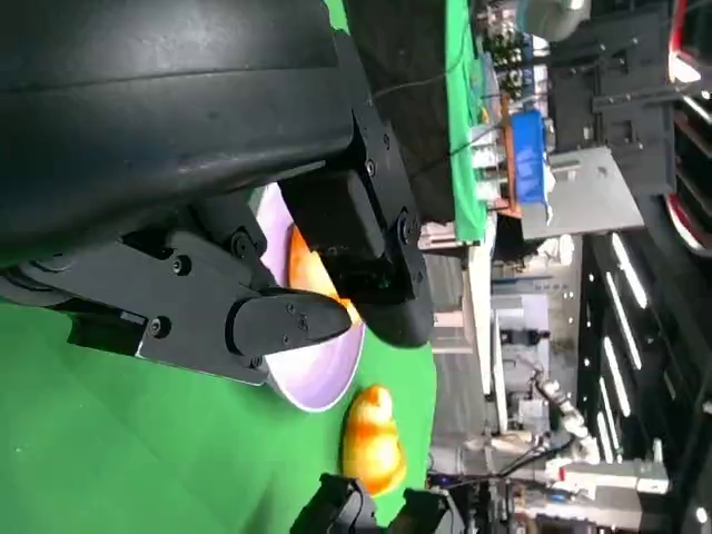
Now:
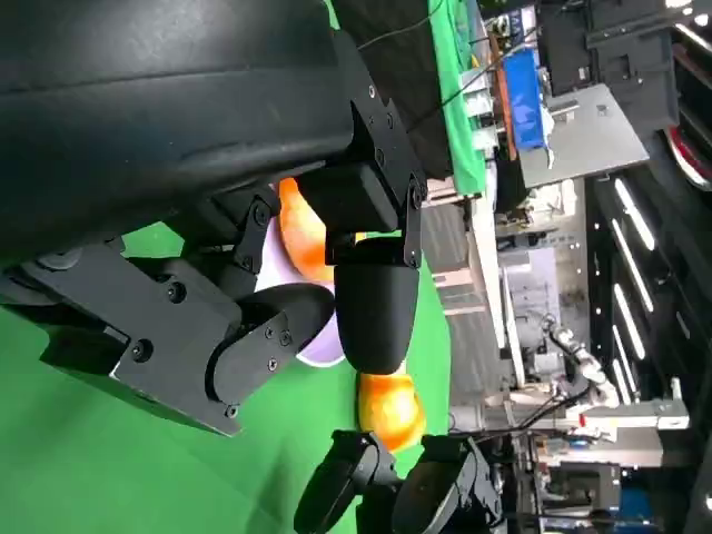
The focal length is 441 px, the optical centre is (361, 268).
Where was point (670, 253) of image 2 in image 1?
[661, 312]
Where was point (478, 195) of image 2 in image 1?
[477, 242]
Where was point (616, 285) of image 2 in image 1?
[606, 338]
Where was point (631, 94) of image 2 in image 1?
[632, 157]
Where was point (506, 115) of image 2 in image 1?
[510, 170]
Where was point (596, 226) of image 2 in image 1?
[591, 277]
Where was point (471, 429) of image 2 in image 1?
[449, 472]
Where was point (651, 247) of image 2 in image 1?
[643, 305]
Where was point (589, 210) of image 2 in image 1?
[584, 261]
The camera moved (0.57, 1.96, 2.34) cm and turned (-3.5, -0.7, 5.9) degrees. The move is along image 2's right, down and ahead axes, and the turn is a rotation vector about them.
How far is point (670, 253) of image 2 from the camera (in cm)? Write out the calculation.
In image 1: (661, 312)
Lens distortion: small
Corrected for the turn = (661, 312) rotated by (3.5, 0.7, -5.9) degrees = (670, 254)
Parallax in y = 254 - 253 = 1 px, too small to triangulate
Estimated depth ≈ 473.2 cm
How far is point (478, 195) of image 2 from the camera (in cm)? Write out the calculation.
In image 1: (477, 242)
Lens distortion: small
Corrected for the turn = (477, 242) rotated by (3.5, 0.7, -5.9) degrees = (479, 203)
Parallax in y = 203 - 195 = 8 px, too small to triangulate
Estimated depth ≈ 119.1 cm
